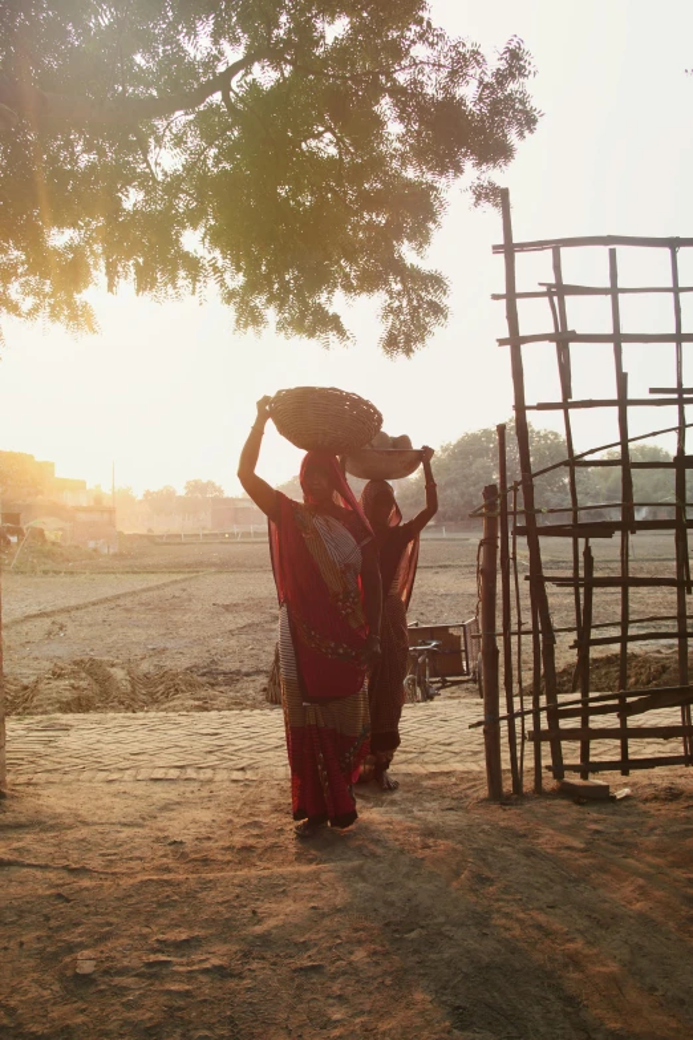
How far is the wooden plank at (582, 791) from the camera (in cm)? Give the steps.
Edge pixels: (558, 789), (610, 792)
Physical size ~ 31.0 cm
Size in pixels = sqrt((610 - 558)**2 + (792 - 789)**2) = 52 px
Focal length ~ 790 px
Distance = focal length * physical size / size in pixels = 790 * 31.0 / 52 = 471.0 cm
